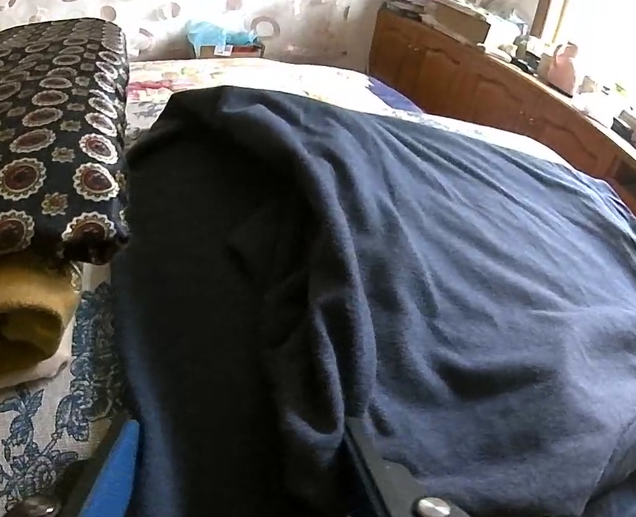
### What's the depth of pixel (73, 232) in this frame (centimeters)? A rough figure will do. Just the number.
9

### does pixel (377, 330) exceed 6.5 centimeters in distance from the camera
Yes.

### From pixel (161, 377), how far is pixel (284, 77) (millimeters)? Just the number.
1239

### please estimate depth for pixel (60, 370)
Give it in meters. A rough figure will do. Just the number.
0.11

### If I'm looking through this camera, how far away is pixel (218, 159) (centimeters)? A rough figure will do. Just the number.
21

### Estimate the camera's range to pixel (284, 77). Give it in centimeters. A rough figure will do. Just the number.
121

